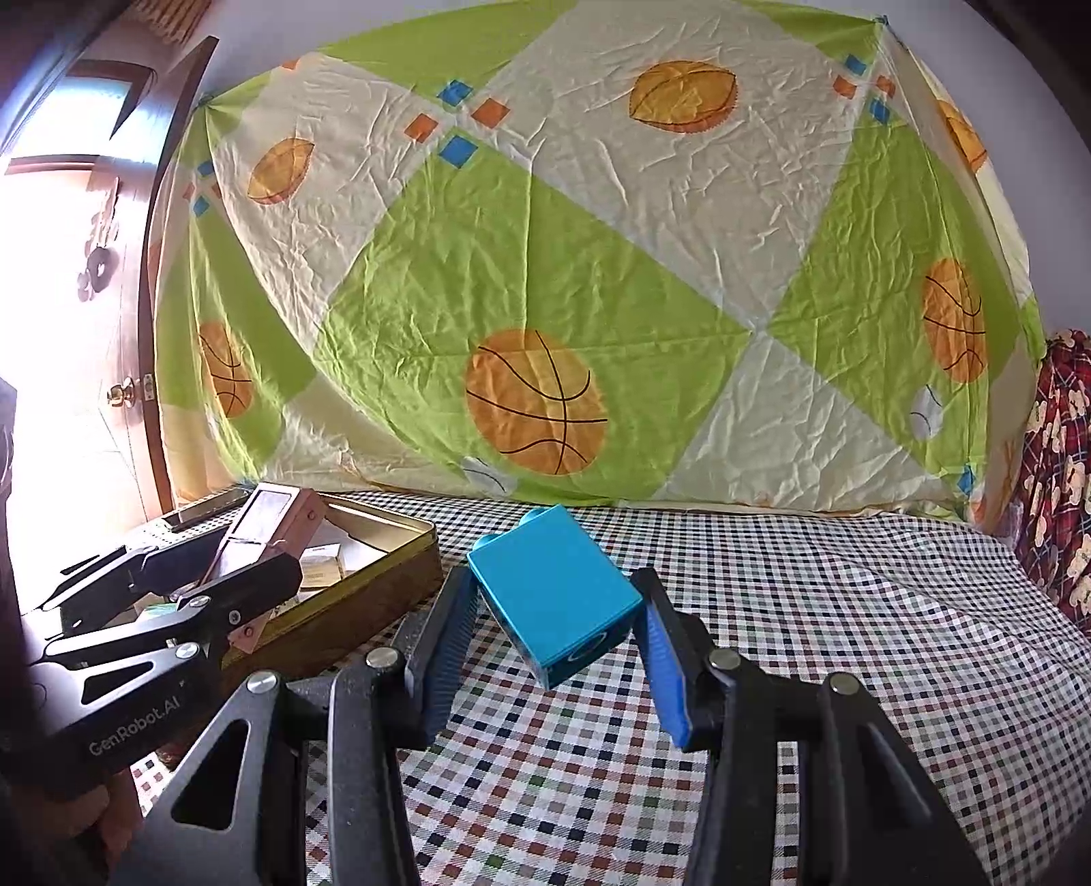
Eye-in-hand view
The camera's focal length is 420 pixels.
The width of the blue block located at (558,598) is 1.3 inches.
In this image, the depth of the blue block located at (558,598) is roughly 3.9 inches.
